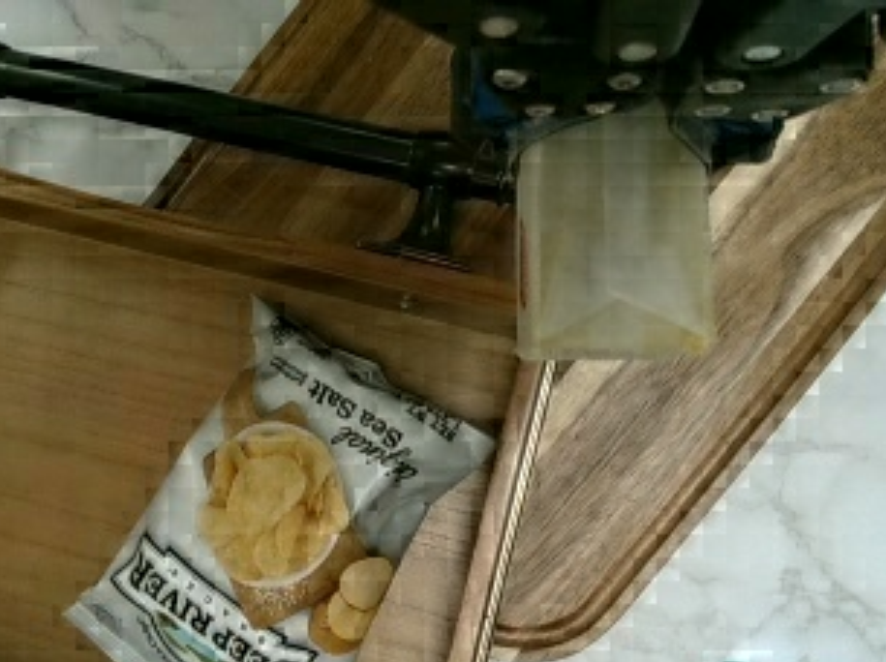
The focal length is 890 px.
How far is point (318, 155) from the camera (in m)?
0.395
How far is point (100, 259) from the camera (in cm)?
45.2
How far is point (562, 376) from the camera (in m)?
0.431
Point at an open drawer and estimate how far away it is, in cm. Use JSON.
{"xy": [15, 436], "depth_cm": 44.7}
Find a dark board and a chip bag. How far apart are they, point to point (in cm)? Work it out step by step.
Dark board: at (727, 422), depth: about 42.1 cm
Chip bag: at (283, 529), depth: about 37.7 cm
Gap in the image plane: about 20.6 cm
Depth gap = 42.1 - 37.7 = 4.4 cm
Straight-line distance = sqrt(gap in the image plane^2 + depth gap^2) = sqrt(20.6^2 + 4.4^2) = 21.1 cm
